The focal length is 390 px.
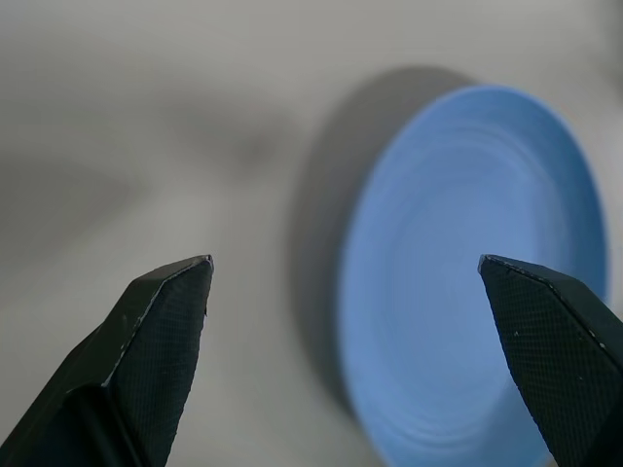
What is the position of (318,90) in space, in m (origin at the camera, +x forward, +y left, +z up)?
(0.153, -0.003, 0.058)

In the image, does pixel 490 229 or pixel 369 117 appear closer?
pixel 369 117

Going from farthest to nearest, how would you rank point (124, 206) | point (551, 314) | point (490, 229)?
point (490, 229), point (124, 206), point (551, 314)

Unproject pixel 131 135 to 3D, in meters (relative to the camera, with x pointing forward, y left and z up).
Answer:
(0.121, 0.057, 0.032)

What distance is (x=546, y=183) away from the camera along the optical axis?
219 mm

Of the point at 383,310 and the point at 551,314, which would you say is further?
the point at 383,310

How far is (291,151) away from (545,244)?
0.169m

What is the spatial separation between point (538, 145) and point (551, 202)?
3.6 centimetres

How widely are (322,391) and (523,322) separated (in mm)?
88

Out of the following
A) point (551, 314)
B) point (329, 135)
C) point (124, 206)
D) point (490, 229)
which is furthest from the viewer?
point (490, 229)

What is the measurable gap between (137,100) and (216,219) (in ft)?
0.149

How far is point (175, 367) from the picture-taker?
0.255 feet

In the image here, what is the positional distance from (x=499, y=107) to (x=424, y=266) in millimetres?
89

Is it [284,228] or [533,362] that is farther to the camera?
[284,228]

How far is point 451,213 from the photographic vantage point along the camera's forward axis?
7.47 inches

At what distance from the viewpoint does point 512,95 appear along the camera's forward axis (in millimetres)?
186

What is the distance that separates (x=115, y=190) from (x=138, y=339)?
0.070 meters

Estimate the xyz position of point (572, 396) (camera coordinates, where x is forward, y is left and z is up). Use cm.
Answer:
(6.8, -4.7, -2.9)

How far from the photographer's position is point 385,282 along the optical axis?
16.7cm

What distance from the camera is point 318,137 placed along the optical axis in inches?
6.00

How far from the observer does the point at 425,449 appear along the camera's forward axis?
0.583 feet

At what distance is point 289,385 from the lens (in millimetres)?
141

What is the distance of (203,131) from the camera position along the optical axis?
0.433 feet
